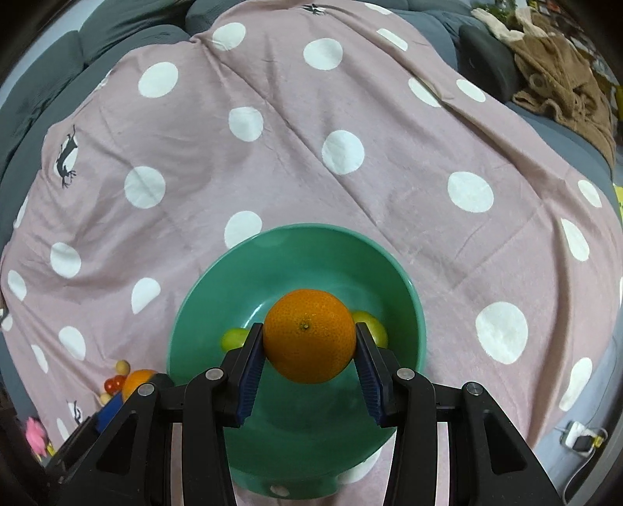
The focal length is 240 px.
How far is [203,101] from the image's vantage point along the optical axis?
280 millimetres

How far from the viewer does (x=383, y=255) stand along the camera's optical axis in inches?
6.44

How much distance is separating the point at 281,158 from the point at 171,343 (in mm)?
314

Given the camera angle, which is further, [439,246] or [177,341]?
[439,246]

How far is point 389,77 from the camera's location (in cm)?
27.4

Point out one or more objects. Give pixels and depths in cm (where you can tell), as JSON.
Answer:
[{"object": "green bowl", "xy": [296, 245], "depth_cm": 22.4}, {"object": "grey sofa", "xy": [58, 58]}, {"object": "brown blanket", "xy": [561, 66]}]

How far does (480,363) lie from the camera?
0.565ft

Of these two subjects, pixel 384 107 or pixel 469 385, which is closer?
pixel 469 385

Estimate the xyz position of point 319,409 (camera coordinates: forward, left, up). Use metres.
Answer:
(0.184, -0.007, -0.125)

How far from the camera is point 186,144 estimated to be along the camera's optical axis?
0.973 ft

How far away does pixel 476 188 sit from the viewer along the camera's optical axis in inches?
9.98

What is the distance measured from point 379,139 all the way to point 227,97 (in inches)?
10.20

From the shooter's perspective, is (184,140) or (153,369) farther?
(184,140)

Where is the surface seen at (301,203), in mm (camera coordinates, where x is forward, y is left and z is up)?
(350, 14, 94)

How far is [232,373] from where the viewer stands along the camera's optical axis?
0.08 metres

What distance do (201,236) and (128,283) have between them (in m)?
0.16

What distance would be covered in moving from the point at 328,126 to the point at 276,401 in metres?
0.36

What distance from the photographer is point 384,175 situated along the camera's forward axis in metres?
0.30
